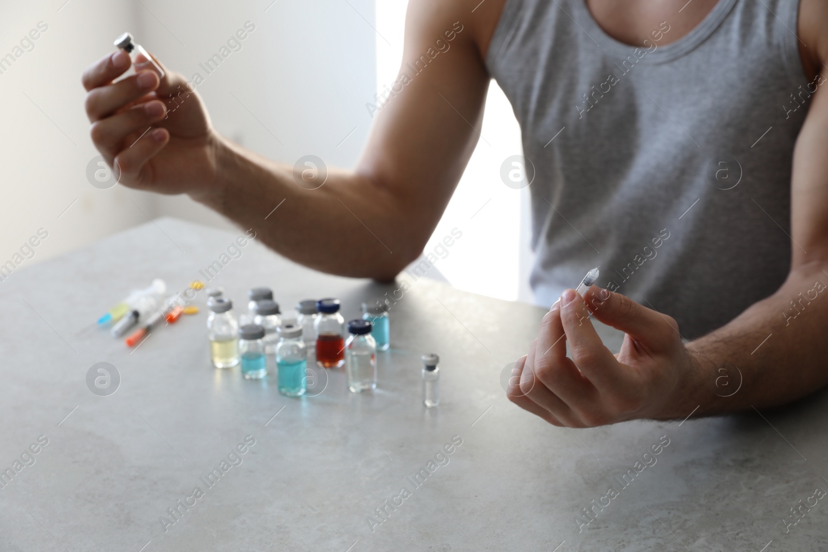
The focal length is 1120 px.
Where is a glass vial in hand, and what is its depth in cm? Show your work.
Position in the image: (137, 55)
Endpoints: (118, 36), (162, 78)
Apparent size = sqrt((162 - 118)**2 + (78 - 36)**2) = 61 px
True size ~ 4.8 cm
Depth = focal length * true size / apparent size = 1120 * 4.8 / 61 = 88.1 cm
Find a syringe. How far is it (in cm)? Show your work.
Position in the image: (162, 314)
Endpoints: (127, 344), (202, 283)
Apparent size = sqrt((202 - 127)**2 + (344 - 283)**2) = 97 px
True size ~ 8.8 cm
Depth = focal length * true size / apparent size = 1120 * 8.8 / 97 = 101.6 cm
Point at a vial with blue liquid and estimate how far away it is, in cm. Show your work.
Position in the image: (292, 361)
Endpoints: (290, 324), (292, 396)
Apparent size = sqrt((292 - 290)**2 + (396 - 324)**2) = 72 px
True size ~ 5.8 cm
Depth = focal length * true size / apparent size = 1120 * 5.8 / 72 = 90.2 cm
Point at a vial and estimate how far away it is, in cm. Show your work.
Position in the image: (360, 357)
Endpoints: (359, 320), (362, 391)
Apparent size = sqrt((362 - 359)**2 + (391 - 320)**2) = 71 px
True size ~ 5.8 cm
Depth = focal length * true size / apparent size = 1120 * 5.8 / 71 = 91.5 cm
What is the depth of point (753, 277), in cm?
104.7
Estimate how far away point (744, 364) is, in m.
0.850
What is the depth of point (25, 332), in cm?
98.5
